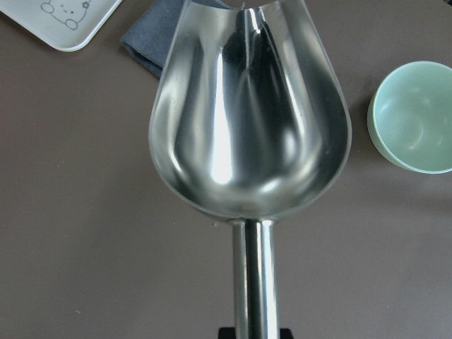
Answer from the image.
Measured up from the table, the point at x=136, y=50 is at 1.6 centimetres.
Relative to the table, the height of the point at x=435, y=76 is 4.8 centimetres.
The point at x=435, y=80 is 4.4 centimetres above the table.
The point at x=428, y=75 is 4.8 centimetres above the table.
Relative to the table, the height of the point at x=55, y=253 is 0.0 centimetres.
